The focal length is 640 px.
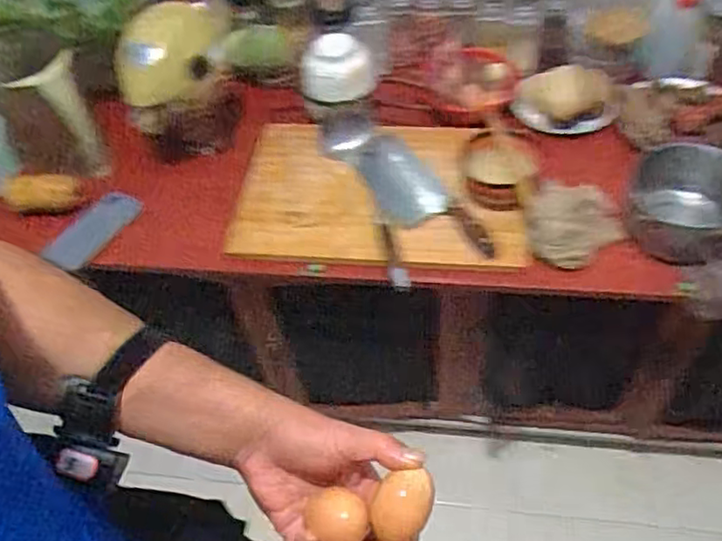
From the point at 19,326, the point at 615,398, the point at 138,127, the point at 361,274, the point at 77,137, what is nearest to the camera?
the point at 19,326

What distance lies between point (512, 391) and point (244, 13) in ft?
3.164

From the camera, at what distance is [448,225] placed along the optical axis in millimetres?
996

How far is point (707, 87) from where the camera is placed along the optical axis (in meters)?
1.106

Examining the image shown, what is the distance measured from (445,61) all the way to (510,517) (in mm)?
1015

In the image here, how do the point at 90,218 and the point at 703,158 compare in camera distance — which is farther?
the point at 90,218

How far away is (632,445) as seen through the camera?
151.7 cm

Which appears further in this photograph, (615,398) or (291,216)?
(615,398)

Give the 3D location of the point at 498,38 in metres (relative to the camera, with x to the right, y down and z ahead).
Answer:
(0.269, -0.454, 1.242)

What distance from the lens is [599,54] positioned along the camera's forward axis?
47.84 inches

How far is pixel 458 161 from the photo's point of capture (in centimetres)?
111.0

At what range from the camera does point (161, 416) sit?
47.8 cm

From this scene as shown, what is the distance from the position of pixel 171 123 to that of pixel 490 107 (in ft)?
1.886

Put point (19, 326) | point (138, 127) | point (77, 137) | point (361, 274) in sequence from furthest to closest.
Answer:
point (138, 127) → point (77, 137) → point (361, 274) → point (19, 326)

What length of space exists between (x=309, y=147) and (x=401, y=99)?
0.602 ft

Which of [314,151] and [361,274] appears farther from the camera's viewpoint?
[314,151]

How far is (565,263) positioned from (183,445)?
636mm

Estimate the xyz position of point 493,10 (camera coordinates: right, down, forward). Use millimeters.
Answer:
(252, -492, 1203)

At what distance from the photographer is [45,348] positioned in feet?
1.464

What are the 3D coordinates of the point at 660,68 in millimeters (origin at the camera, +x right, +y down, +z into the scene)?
(575, -388, 1207)

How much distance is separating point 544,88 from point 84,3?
2.621 ft

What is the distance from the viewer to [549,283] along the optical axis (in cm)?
93.6

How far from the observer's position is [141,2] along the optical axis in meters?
1.123
